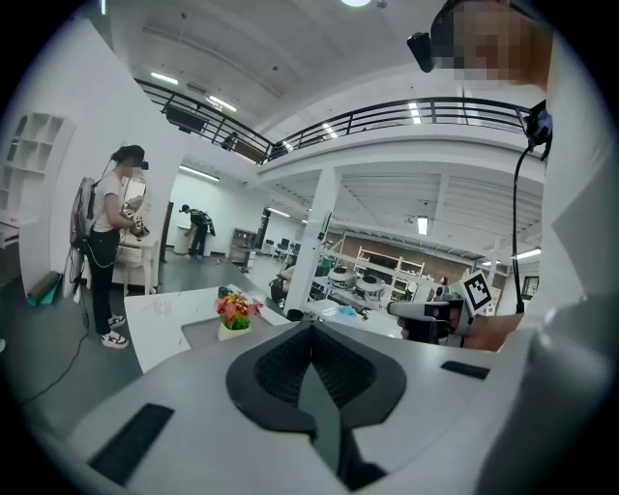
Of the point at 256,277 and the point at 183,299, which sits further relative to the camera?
the point at 256,277

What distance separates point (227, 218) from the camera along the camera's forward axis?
14.010 feet

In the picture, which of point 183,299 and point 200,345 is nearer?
point 200,345

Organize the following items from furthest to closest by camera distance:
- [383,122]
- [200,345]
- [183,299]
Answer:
[383,122] > [183,299] > [200,345]

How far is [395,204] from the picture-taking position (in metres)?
2.968

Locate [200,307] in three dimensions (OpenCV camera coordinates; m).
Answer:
(-0.555, 0.304, 0.618)

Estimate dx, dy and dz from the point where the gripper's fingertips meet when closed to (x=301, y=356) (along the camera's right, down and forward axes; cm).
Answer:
(-1.4, 2.6, -1.6)

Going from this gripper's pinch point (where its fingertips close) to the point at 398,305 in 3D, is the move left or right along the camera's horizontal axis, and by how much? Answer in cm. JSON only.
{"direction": "right", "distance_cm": 14.6}

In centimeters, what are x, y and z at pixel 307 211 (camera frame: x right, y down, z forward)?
(-7.4, -132.2, 504.2)

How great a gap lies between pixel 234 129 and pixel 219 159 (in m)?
0.978

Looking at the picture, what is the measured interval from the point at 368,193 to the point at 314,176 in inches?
51.51

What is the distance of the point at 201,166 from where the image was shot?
325.4 cm

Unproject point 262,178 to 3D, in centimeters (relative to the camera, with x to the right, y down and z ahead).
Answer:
(-117.9, -178.7, 340.4)

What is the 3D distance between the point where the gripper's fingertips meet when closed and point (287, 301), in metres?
2.244

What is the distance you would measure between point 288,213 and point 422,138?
185.47 inches

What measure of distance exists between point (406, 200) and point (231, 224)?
4.875 metres

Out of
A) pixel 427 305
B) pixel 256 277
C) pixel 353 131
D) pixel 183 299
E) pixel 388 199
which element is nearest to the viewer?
pixel 427 305

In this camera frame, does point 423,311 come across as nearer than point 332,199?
Yes

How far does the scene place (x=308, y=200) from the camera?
4802 mm

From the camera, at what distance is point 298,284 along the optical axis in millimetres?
2120

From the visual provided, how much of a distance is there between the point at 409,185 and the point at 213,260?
4.893 metres

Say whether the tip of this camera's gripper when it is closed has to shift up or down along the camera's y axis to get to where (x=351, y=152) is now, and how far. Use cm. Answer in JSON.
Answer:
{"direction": "up", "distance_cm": 141.4}

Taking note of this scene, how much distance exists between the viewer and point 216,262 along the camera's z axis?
144.03 inches

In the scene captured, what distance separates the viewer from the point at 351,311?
6.703 feet

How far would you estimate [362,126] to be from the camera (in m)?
2.236

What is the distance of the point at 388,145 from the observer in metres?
1.465

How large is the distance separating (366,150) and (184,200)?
14.763ft
